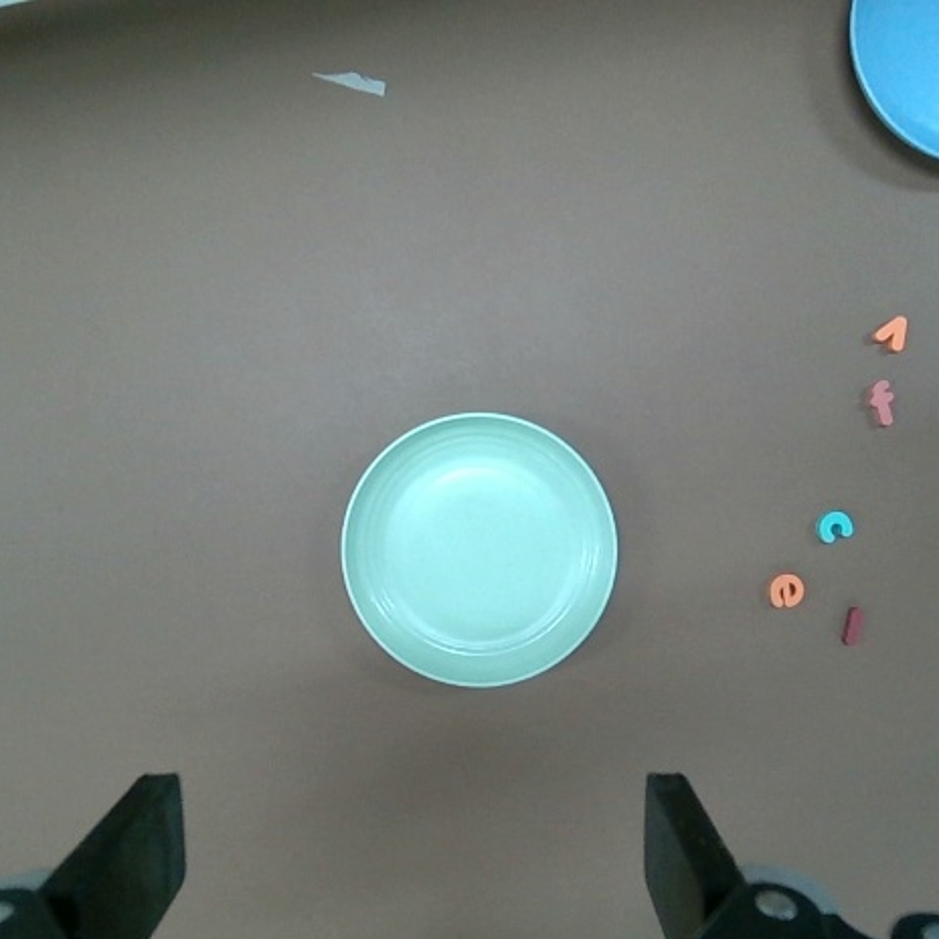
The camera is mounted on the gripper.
Judging by the image, how wide do you think the green plate is? No need to be exact. ~20cm
